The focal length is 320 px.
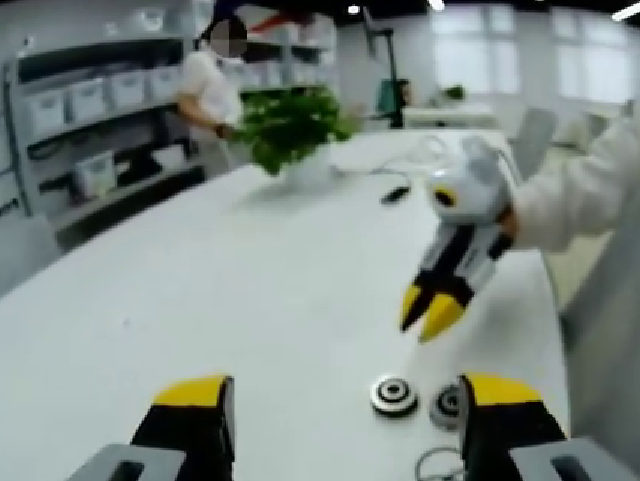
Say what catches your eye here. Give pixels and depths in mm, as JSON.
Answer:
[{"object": "green plant", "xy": [290, 125], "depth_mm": 789}]

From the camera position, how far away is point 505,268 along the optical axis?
16.31 inches

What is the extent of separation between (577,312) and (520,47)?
5.306 meters

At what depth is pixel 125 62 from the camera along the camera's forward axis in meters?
2.047

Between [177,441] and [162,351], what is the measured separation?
362 millimetres

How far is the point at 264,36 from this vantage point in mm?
2969

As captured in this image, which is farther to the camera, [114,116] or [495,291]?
[114,116]

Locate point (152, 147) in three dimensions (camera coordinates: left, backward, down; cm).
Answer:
(150.2, -246.4, -80.5)

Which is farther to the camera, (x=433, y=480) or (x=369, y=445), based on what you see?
(x=369, y=445)

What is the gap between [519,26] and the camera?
339.3cm

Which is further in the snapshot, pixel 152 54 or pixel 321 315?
pixel 152 54

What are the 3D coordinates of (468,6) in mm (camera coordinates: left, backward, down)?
(-2309, -3652, -3733)

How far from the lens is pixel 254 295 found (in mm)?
469

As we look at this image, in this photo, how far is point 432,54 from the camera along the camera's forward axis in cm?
436.1

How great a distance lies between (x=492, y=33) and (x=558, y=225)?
5.309 m

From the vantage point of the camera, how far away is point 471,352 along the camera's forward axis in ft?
0.971

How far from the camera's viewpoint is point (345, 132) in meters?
0.830

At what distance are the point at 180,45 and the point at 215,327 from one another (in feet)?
8.712
